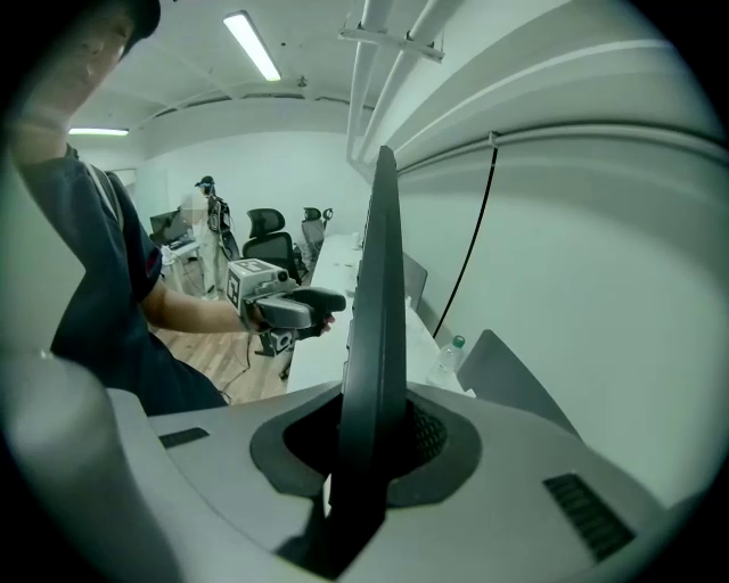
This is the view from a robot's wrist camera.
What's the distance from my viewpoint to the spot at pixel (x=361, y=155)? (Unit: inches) Approximately 72.2 inches.
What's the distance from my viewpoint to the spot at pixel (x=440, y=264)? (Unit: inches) Approximately 42.9 inches.
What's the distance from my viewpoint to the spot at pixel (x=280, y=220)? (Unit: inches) Approximately 40.5 inches.
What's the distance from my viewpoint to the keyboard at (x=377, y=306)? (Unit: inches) Approximately 3.6 inches.
